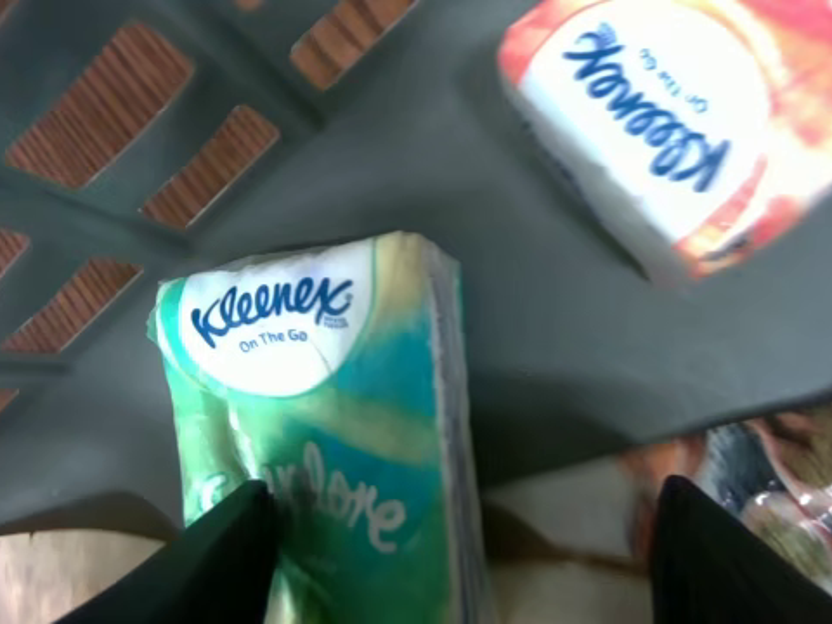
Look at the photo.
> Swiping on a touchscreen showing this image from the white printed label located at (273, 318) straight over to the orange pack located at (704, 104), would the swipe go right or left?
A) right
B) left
A) right
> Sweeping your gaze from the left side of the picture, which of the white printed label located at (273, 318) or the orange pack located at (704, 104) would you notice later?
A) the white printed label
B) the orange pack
B) the orange pack
